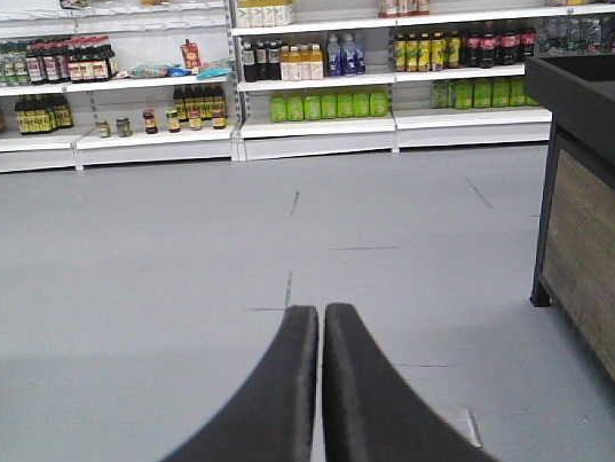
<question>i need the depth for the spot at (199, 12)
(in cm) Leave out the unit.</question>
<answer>327.7</answer>
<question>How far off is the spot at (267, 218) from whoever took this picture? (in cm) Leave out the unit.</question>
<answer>247.8</answer>
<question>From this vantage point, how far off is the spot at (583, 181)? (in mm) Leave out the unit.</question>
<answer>1372</answer>
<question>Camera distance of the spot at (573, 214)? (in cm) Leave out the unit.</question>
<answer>143.7</answer>
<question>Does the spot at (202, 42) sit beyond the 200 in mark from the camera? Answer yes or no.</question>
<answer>No</answer>
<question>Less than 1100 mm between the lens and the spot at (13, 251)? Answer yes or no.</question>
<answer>No</answer>
